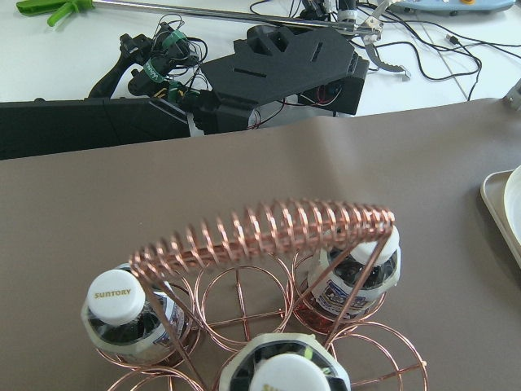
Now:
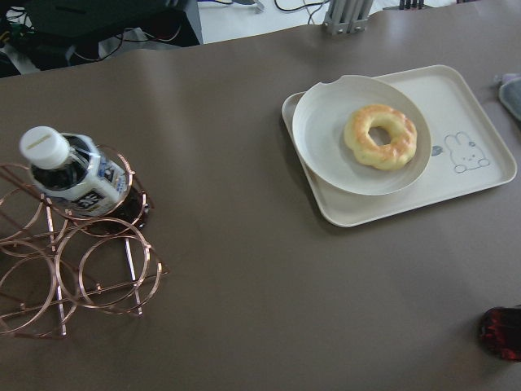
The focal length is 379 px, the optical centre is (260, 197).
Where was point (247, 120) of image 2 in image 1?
[446, 198]
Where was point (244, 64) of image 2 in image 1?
[430, 137]
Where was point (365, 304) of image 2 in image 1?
out of view
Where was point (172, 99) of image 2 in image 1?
[361, 171]
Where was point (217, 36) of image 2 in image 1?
[366, 101]
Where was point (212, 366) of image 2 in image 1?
out of view
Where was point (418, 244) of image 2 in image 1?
out of view
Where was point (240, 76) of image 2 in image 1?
[428, 149]
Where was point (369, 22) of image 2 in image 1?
out of view
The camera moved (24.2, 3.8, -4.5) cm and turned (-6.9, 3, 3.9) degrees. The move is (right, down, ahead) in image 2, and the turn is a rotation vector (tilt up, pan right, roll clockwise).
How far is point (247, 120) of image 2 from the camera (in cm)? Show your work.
Same point in image 1: (446, 198)
Lens distortion: small
Corrected for the turn = (446, 198) rotated by (6.9, -3, -3.9) degrees = (422, 141)
Disparity in x = 422 - 247 = 175 px
Pixels from centre = 422 - 260 = 162 px
Depth = (focal length * move right - pixels from centre * move ahead) / disparity = (379 * 24.2 - 162 * (-4.5)) / 175 = (9171.8 - (-729)) / 175 = 9900.8 / 175 = 56.6 cm
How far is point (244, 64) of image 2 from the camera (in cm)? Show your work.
Same point in image 1: (430, 137)
Lens distortion: small
Corrected for the turn = (430, 137) rotated by (6.9, -3, -3.9) degrees = (405, 80)
Disparity in x = 405 - 244 = 161 px
Pixels from centre = 405 - 260 = 145 px
Depth = (focal length * move right - pixels from centre * move ahead) / disparity = (379 * 24.2 - 145 * (-4.5)) / 161 = (9171.8 - (-652.5)) / 161 = 9824.3 / 161 = 61.0 cm
